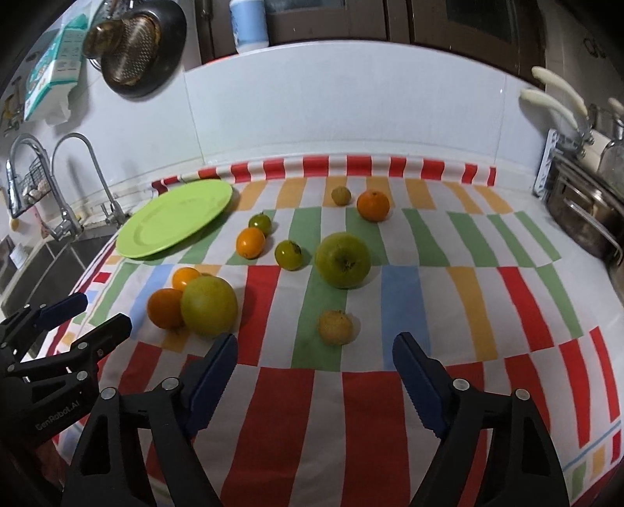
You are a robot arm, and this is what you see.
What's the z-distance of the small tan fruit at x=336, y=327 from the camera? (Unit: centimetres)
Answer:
16.9
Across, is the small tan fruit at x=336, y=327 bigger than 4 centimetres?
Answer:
No
